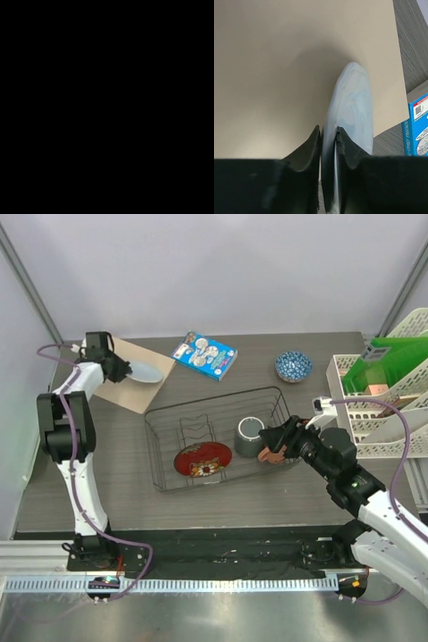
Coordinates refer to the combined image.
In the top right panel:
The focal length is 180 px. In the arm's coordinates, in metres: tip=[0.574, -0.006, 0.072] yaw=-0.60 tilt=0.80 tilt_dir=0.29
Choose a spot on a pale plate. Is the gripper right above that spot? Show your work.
Pale plate: at (353, 102)
Where the gripper would land: (308, 115)
Gap right in the picture ≈ 0.044 m
Gap up in the picture ≈ 0.012 m
Picture right, in the arm's axes = (cos(yaw), sin(yaw)) = (cos(-0.60), sin(-0.60)) = (0.825, -0.565)
Picture up, in the arm's axes = (-sin(yaw), cos(yaw)) = (0.565, 0.825)
Move = gap right × picture right + gap up × picture up = 0.044 × (0.825, -0.565) + 0.012 × (0.565, 0.825) = (0.043, -0.015) m
New position = tip + move = (0.574, -0.006) + (0.043, -0.015) = (0.617, -0.021) m
Distance to move = √(0.043² + (-0.015)²) = 0.046 m
Lined up (within 0.02 m)? 0.046 ≥ 0.02, so no
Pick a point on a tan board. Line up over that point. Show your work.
Tan board: at (280, 67)
Where the gripper would land: (308, 115)
Gap right in the picture ≈ -0.026 m
Gap up in the picture ≈ 0.050 m
Picture right, in the arm's axes = (cos(yaw), sin(yaw)) = (cos(-0.60), sin(-0.60)) = (0.825, -0.565)
Picture up, in the arm's axes = (-sin(yaw), cos(yaw)) = (0.565, 0.825)
Move = gap right × picture right + gap up × picture up = -0.026 × (0.825, -0.565) + 0.050 × (0.565, 0.825) = (0.007, 0.056) m
New position = tip + move = (0.574, -0.006) + (0.007, 0.056) = (0.581, 0.050) m
Distance to move = √(0.007² + 0.056²) = 0.056 m
Lined up to begin with (within 0.02 m)? 0.056 ≥ 0.02, so no
